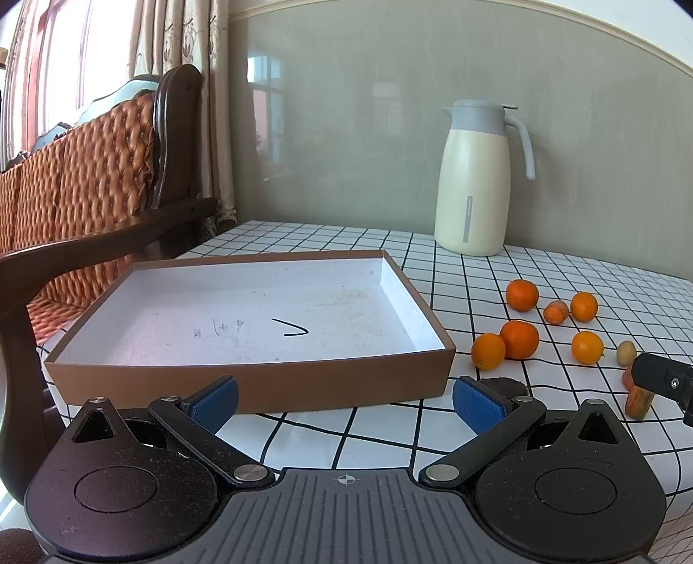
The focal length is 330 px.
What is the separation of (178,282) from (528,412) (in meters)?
0.399

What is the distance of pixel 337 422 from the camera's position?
21.2cm

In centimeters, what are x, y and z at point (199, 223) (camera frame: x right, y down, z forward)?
(-34.1, -13.8, 69.7)

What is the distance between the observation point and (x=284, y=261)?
0.391 meters

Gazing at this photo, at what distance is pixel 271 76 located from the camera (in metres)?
0.635

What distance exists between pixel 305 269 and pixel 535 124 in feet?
1.797

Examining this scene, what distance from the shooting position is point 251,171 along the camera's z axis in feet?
2.407

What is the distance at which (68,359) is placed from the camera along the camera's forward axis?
0.204 meters

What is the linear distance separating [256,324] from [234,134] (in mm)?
583

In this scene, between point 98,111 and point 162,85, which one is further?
point 98,111

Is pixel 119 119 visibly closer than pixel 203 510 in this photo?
No

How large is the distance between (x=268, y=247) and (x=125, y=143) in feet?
1.480

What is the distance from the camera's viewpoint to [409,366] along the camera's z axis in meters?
0.217

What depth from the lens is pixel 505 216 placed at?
0.522m

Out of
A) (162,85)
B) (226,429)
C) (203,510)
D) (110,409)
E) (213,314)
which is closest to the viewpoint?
(203,510)

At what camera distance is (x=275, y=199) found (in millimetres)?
746

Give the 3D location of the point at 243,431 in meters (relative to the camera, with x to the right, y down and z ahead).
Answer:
(-0.072, 0.102, 0.202)

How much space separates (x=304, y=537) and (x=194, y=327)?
12.33 inches

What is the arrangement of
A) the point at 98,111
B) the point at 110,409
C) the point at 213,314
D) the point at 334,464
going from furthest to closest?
the point at 98,111
the point at 213,314
the point at 334,464
the point at 110,409

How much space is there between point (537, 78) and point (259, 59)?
24.22 inches

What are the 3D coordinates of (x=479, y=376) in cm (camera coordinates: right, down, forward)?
(11.5, 8.0, 25.5)

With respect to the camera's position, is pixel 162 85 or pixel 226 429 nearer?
pixel 226 429

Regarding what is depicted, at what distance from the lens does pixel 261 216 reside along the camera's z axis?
2.525ft
